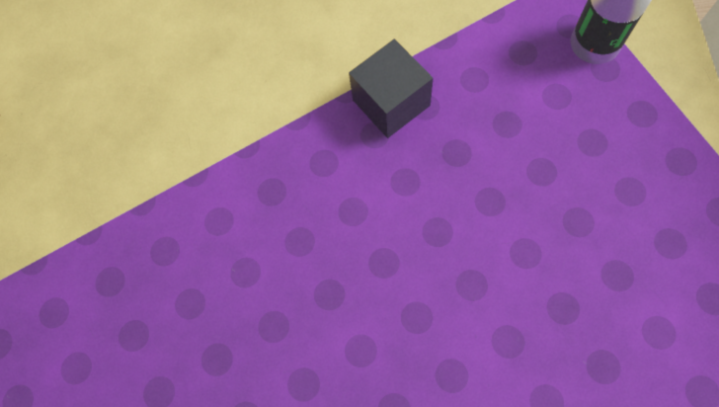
- Report the depth value at the cube at (391, 88).
- 48.0 cm
- Estimate depth: the spot at pixel (355, 32).
- 55.3 cm
- Depth reading at the spot at pixel (367, 92)?
- 48.0 cm
- between the spot at pixel (669, 260) and the spot at pixel (143, 65) which is further from camera
- the spot at pixel (143, 65)
- Tell me by how much the spot at pixel (379, 25) is farther from the camera than the spot at pixel (198, 400).
- 9.2 cm
- Report the depth value at the spot at pixel (585, 9).
- 49.3 cm
